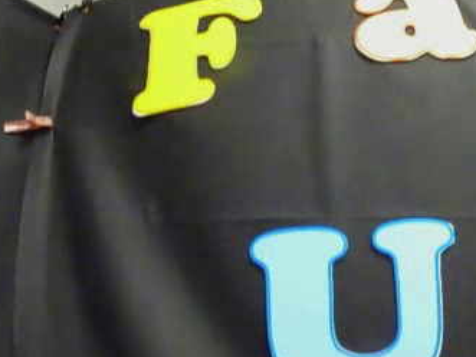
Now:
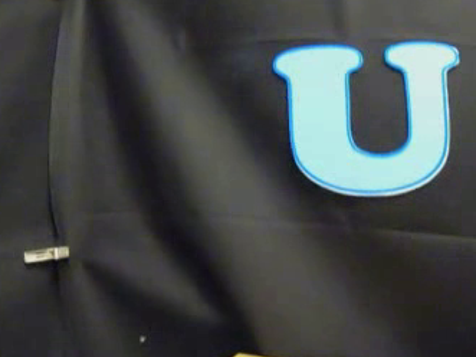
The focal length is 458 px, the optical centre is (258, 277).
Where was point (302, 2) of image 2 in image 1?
[282, 168]
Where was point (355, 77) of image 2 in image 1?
[340, 265]
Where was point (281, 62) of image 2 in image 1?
[258, 248]
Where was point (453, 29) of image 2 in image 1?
[447, 193]
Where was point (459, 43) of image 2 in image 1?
[455, 217]
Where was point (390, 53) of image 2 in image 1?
[378, 235]
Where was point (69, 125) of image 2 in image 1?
[34, 297]
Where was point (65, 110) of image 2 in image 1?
[30, 279]
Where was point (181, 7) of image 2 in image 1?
[153, 170]
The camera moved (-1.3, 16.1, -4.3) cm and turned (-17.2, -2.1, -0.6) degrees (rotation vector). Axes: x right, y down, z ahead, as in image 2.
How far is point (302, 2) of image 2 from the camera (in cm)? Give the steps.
Match in image 1: (282, 168)
Lens distortion: too large to triangulate
Depth by eye ≈ 69.6 cm
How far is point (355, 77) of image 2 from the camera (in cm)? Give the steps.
Match in image 1: (340, 265)
Lens distortion: too large to triangulate
Depth by eye ≈ 70.2 cm
